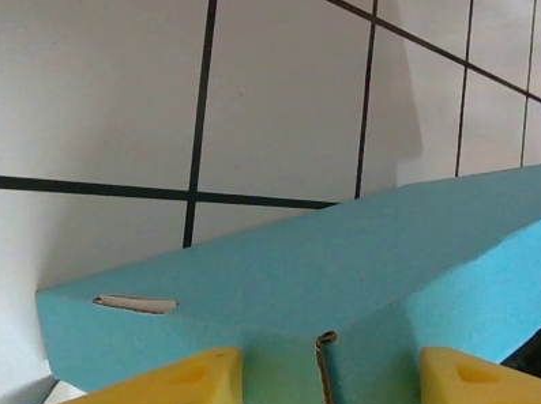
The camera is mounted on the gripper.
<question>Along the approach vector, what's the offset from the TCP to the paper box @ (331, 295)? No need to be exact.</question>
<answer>Roughly 1 cm</answer>
